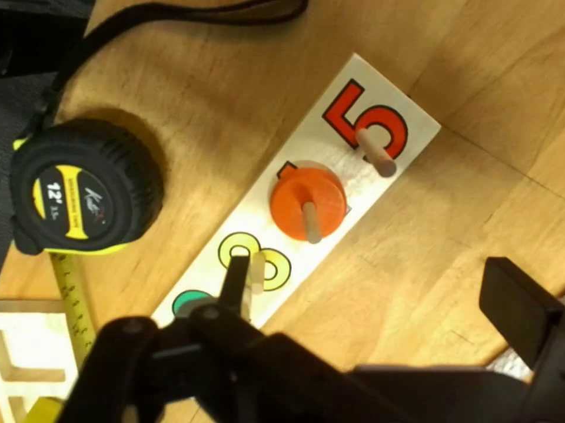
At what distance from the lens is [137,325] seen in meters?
0.107

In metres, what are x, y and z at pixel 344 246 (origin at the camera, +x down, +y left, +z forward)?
(0.020, -0.035, 0.240)

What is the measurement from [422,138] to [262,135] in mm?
79

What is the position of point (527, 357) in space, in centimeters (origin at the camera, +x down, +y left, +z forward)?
(4.5, -7.5, 13.1)

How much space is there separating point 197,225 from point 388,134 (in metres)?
0.112

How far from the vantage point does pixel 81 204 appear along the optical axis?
7.63 inches

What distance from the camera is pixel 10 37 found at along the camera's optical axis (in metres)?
0.592

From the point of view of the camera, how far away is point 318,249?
234mm

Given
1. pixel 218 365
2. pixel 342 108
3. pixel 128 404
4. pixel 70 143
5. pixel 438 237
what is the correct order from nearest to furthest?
pixel 128 404 → pixel 218 365 → pixel 70 143 → pixel 342 108 → pixel 438 237

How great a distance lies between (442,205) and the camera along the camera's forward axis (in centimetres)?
22.8

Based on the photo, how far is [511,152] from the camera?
0.217 metres

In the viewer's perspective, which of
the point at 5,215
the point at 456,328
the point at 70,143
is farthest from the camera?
the point at 5,215

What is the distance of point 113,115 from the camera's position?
0.707 ft

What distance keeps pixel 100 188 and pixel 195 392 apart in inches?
4.30

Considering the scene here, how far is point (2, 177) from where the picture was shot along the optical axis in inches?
46.99

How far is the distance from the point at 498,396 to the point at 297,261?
15.7cm

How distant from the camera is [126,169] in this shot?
0.624 feet

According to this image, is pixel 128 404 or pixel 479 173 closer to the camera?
pixel 128 404

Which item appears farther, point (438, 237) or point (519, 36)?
point (438, 237)

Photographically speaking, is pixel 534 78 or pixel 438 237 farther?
pixel 438 237

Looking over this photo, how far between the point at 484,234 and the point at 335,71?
0.392 ft

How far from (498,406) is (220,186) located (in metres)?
0.171

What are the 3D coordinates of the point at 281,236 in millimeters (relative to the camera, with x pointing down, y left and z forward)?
(14, 1, 233)
